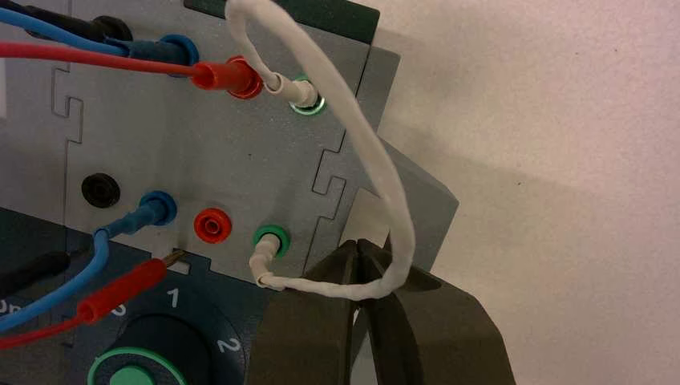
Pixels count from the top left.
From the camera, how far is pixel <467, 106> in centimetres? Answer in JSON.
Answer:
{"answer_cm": 19.0}
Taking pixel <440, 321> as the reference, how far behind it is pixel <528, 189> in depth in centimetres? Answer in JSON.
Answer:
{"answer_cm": 12.9}
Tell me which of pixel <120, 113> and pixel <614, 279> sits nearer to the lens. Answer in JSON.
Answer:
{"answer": "pixel <120, 113>"}
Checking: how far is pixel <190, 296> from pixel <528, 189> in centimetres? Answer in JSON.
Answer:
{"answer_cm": 19.1}
